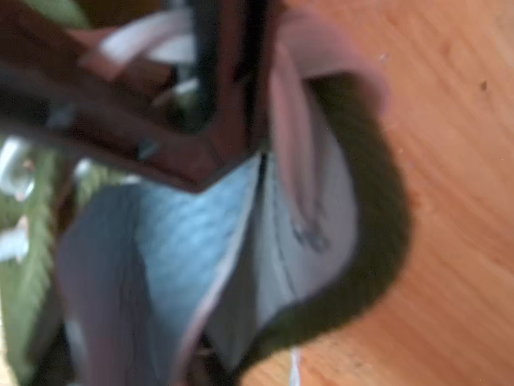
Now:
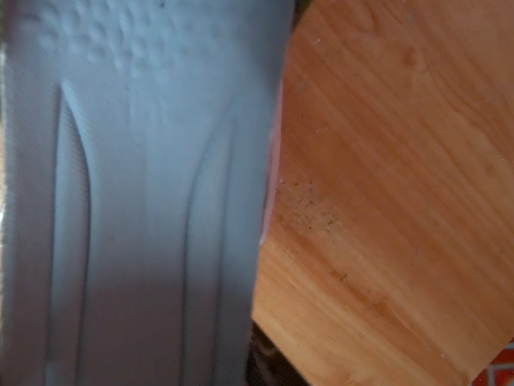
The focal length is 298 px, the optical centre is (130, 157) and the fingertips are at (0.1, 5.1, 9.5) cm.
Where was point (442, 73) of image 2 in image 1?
[452, 215]
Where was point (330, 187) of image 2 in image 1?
[354, 329]
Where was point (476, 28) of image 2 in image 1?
[477, 173]
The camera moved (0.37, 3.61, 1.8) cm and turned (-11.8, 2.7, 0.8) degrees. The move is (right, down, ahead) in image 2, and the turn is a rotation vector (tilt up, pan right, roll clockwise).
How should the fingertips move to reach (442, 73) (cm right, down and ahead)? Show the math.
Match in image 1: (452, 215)
Lens distortion: small, but non-square pixels can throw off triangulation
Estimated depth ≈ 17.2 cm
Right of the camera ≈ 18.1 cm
Down from the camera ≈ -4.5 cm
From the fingertips = (right, down, depth) - fingertips = (18.1, -4.5, 17.2) - (0.1, 5.1, 9.5) = (18.0, -9.6, 7.7) cm
Between the fingers? no
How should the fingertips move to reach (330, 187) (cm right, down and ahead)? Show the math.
Match in image 1: (354, 329)
Lens distortion: small, but non-square pixels can throw off triangulation
Estimated depth ≈ 17.8 cm
Right of the camera = (x - centre x) · depth / focal length = (330 - 130) · 17.8 / 298 = 11.9 cm
Down from the camera = (y - centre y) · depth / focal length = (187 - 157) · 17.8 / 298 = 1.8 cm
From the fingertips = (right, down, depth) - fingertips = (11.9, 1.8, 17.8) - (0.1, 5.1, 9.5) = (11.8, -3.3, 8.3) cm
Between the fingers? no
